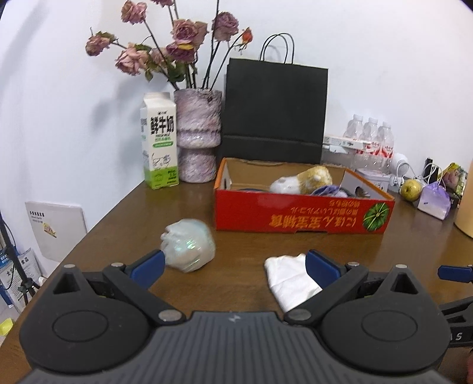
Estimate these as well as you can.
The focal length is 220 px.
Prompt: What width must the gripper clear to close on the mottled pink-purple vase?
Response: Roughly 10.7 cm.

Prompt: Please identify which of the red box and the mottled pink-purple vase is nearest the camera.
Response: The red box.

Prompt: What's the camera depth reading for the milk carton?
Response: Roughly 44.9 cm.

